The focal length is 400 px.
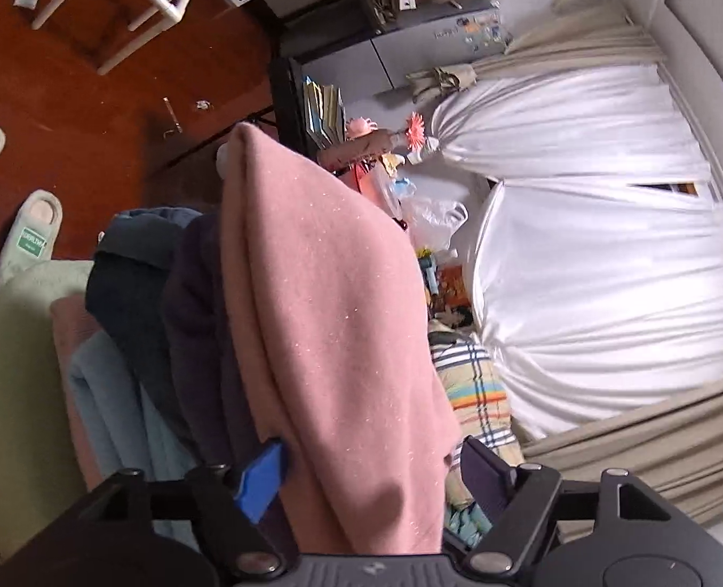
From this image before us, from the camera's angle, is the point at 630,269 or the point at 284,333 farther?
the point at 630,269

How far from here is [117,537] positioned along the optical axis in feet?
0.184

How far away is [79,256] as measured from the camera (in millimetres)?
718

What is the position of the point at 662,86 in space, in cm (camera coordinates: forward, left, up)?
(185.6, -198.2, 152.7)

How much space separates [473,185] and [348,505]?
2360 mm

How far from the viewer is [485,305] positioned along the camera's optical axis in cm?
197.5

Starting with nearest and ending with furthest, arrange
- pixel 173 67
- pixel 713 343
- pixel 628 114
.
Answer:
pixel 173 67, pixel 713 343, pixel 628 114

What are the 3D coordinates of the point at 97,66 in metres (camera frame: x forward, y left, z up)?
(0.825, 0.755, 0.695)

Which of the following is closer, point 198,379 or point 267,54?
point 198,379

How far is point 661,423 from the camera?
1.530 metres

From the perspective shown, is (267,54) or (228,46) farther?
(267,54)

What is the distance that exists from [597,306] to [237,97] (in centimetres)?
203.6

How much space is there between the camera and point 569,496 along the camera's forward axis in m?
0.078

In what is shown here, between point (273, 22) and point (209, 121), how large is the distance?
1.485m

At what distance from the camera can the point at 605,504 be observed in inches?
2.57

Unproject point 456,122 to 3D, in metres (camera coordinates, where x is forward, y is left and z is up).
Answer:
(2.238, -0.561, 1.066)

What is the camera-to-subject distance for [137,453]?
19.2 centimetres

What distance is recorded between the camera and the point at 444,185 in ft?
7.665

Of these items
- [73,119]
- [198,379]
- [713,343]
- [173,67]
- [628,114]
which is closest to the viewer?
[198,379]

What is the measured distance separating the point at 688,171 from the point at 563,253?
3.633 ft

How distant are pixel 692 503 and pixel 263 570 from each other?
2523 mm

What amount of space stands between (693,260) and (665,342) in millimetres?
555

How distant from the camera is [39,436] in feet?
0.640
